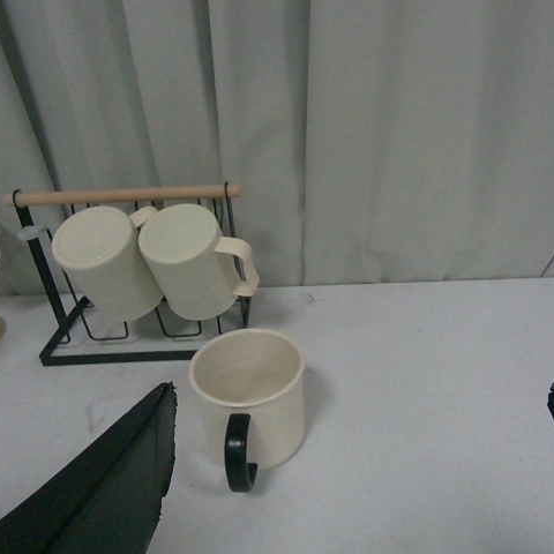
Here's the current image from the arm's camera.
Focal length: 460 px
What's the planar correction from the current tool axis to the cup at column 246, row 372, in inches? 2.7 in left and 9.0 in down.
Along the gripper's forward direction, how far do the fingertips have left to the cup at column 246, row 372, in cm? ~26.7 cm.
